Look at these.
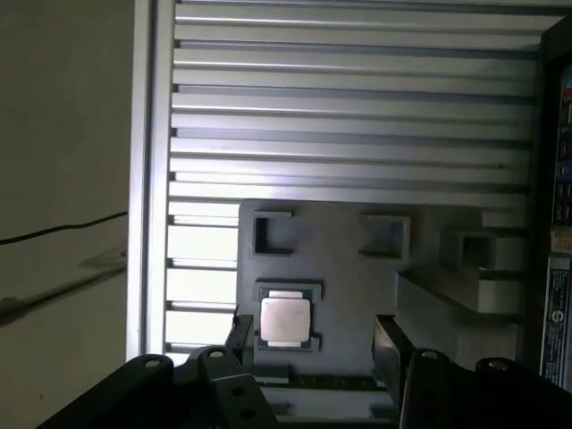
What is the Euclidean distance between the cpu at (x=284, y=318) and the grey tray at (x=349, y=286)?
64 millimetres
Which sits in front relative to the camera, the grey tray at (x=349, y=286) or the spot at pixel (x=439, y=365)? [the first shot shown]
The spot at pixel (x=439, y=365)
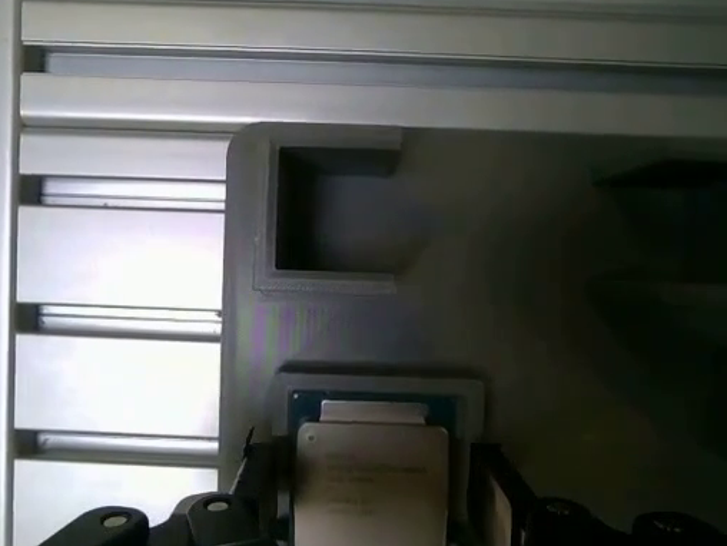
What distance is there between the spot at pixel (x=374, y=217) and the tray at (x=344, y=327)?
33 millimetres
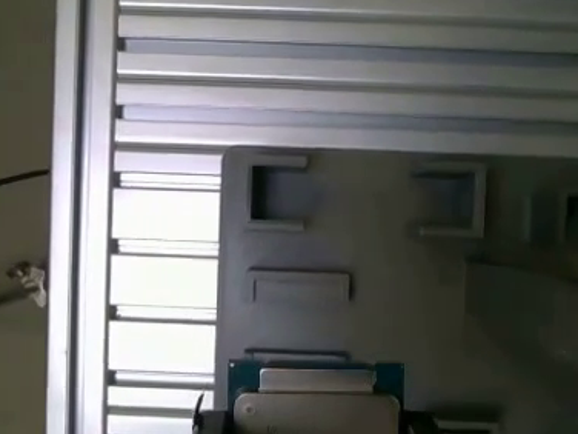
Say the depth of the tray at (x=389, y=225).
354 millimetres
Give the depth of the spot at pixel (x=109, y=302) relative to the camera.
357 millimetres
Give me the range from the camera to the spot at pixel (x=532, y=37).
361 millimetres
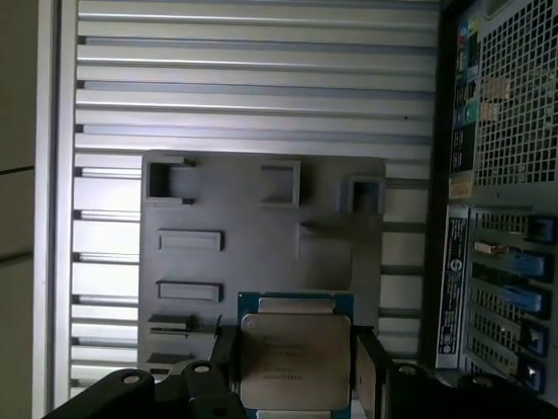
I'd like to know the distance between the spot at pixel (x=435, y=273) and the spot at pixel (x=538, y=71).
178 millimetres
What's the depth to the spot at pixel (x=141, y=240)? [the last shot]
355 millimetres
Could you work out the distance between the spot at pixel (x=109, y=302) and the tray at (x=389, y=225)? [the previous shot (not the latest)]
171 millimetres
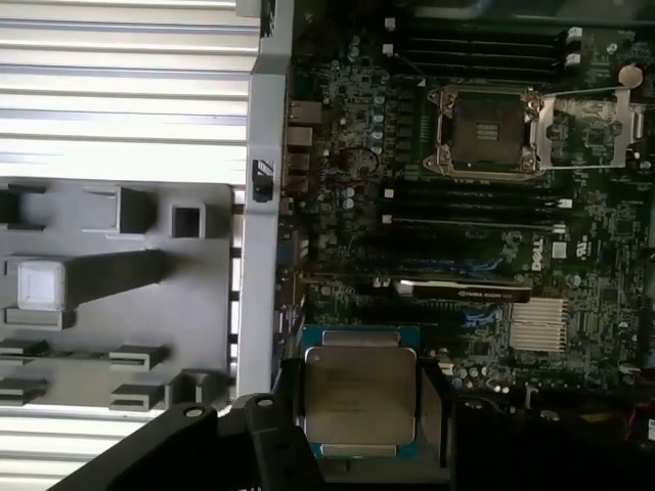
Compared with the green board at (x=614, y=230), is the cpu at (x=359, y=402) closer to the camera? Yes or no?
Yes
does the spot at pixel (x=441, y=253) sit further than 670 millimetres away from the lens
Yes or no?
No
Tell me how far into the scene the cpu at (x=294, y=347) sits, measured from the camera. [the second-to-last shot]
154 millimetres
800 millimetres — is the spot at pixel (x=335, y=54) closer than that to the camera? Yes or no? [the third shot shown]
Yes
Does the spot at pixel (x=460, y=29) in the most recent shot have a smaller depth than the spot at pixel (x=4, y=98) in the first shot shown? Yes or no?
Yes
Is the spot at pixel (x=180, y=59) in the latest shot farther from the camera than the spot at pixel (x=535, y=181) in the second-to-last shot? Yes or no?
Yes
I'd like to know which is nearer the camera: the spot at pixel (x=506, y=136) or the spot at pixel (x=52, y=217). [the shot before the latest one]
The spot at pixel (x=506, y=136)
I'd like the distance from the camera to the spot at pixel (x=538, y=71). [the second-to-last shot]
240 millimetres
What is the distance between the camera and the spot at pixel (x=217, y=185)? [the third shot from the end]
359 millimetres
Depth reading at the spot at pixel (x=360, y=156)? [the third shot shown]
355 millimetres
